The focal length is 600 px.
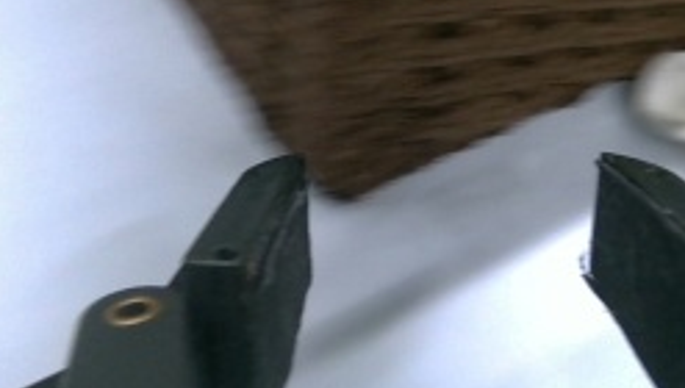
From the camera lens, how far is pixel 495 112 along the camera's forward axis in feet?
0.541

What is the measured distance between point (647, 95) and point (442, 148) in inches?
3.05

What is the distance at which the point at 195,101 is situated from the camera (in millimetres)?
176

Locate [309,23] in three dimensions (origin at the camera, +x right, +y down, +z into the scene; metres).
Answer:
(-0.006, -0.033, 0.116)

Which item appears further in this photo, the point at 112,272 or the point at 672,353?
the point at 112,272

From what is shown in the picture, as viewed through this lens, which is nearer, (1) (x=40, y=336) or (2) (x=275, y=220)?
(2) (x=275, y=220)

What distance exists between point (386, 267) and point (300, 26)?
6.2 centimetres

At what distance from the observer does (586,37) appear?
0.160 metres

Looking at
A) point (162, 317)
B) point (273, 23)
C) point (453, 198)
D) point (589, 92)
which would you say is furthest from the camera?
point (589, 92)

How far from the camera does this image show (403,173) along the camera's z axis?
162mm

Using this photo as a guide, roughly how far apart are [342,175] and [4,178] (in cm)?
8.5

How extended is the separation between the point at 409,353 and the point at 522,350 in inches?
1.05

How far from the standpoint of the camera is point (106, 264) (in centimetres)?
14.6

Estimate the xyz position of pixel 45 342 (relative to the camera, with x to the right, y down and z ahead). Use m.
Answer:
(-0.063, 0.031, 0.135)

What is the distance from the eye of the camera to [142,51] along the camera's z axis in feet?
0.609

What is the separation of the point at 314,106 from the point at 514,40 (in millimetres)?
53

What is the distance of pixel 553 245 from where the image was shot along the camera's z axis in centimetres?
15.4

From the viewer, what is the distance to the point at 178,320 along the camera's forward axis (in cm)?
6.7

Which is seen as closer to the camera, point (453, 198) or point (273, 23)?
point (273, 23)

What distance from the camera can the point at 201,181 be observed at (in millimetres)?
160

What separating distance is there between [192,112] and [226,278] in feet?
0.366

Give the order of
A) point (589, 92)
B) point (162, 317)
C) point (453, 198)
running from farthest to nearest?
point (589, 92)
point (453, 198)
point (162, 317)

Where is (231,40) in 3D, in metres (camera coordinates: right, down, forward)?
(-0.029, -0.041, 0.162)
